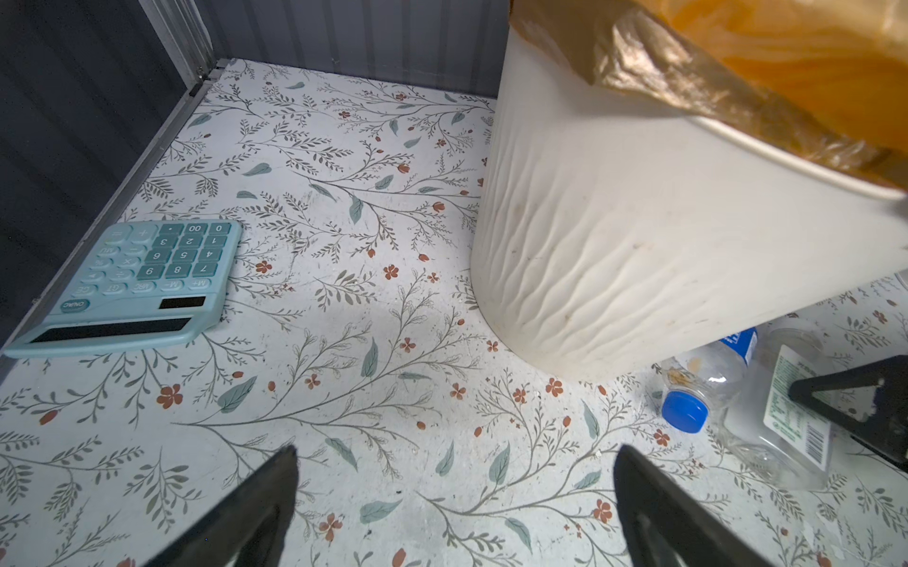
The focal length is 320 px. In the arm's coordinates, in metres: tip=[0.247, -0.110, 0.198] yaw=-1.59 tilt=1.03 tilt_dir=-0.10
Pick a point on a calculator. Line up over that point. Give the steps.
Calculator: pixel (146, 290)
Going straight down, the gripper lands at: (422, 488)
Offset right in the image ≈ -0.244 m
Offset up in the image ≈ 0.139 m
Image right, in the arm's axes = (cos(yaw), sin(yaw)) = (cos(-1.59), sin(-1.59)) = (-0.019, -1.000)
Image up, in the arm's axes = (-sin(yaw), cos(yaw)) = (1.000, -0.019)
Move = offset right × image right + offset up × image up = -0.244 × (-0.019, -1.000) + 0.139 × (1.000, -0.019) = (0.144, 0.241) m
New position = tip + move = (0.247, -0.110) + (0.144, 0.241) = (0.391, 0.131) m
Distance to move = √(0.144² + 0.241²) = 0.281 m
Lined up before moving (within 0.02 m)? 0.281 ≥ 0.02, so no
